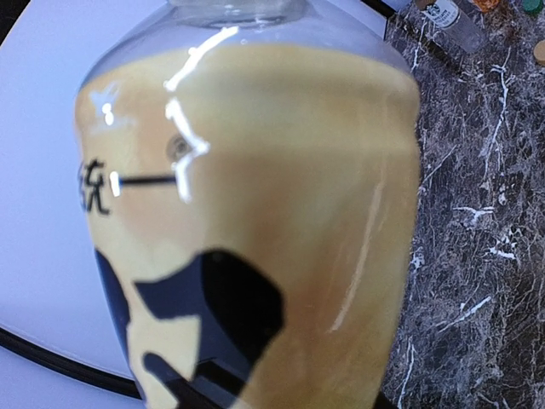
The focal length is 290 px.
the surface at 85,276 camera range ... 0.504 m
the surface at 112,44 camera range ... 0.523 m
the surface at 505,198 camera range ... 0.281 m
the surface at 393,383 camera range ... 0.338 m
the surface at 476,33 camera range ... 0.348 m
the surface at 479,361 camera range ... 0.237 m
